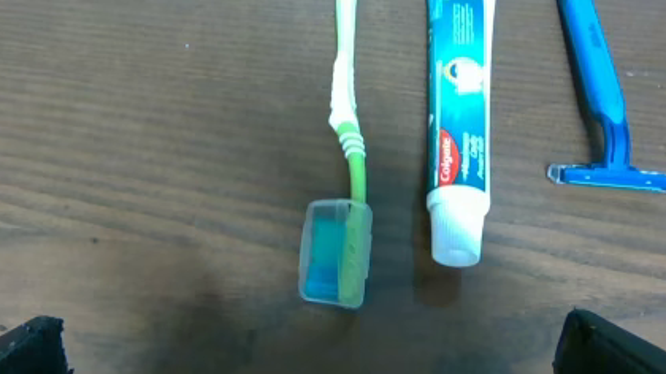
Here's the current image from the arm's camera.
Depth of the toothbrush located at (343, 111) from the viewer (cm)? 21 centimetres.
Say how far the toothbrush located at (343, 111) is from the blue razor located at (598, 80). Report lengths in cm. 10 centimetres.
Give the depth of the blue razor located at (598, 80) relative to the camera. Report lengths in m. 0.21 metres.
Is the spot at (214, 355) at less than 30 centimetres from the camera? Yep.
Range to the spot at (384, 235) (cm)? 19 centimetres.
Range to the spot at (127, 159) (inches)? 8 inches.
